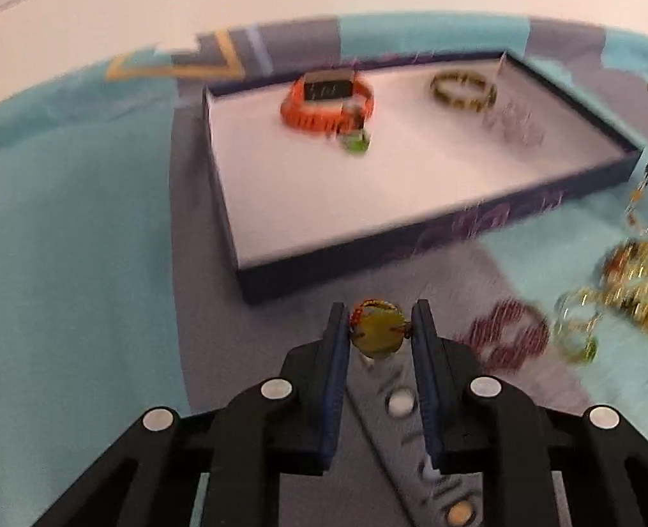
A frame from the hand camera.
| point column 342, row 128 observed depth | 26.5 cm |
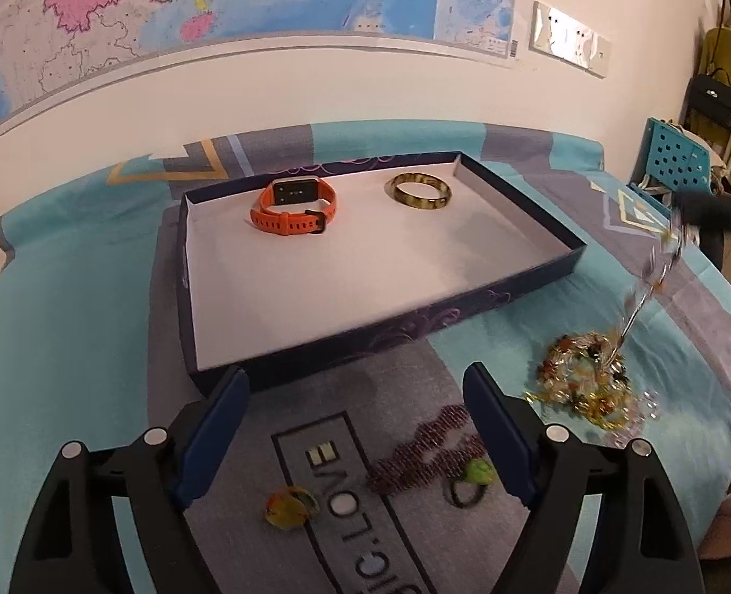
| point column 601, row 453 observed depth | 6.3 cm |
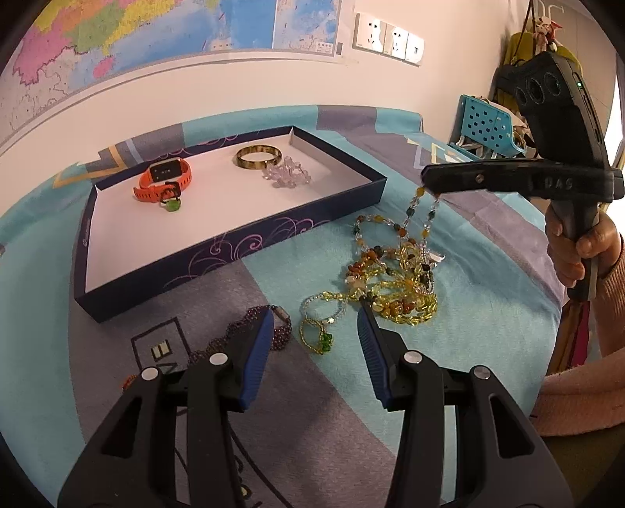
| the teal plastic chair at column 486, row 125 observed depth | 61.7 cm |
